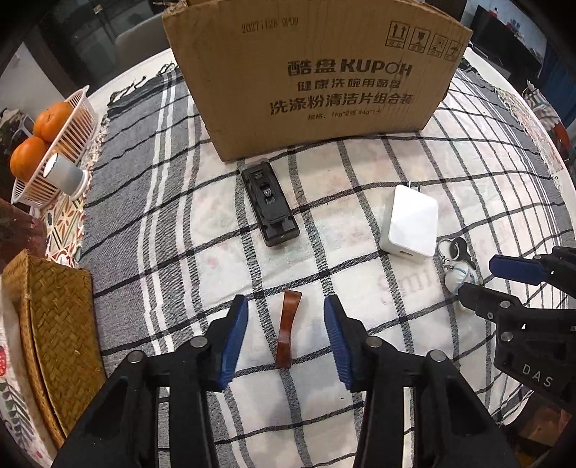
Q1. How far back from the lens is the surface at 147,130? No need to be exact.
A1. 9 inches from the camera.

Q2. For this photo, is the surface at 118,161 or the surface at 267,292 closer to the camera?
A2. The surface at 267,292.

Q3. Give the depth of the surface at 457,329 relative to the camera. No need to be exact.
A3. Estimated at 6 inches.

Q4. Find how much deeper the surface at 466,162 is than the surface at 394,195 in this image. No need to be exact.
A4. About 1 inch further away.

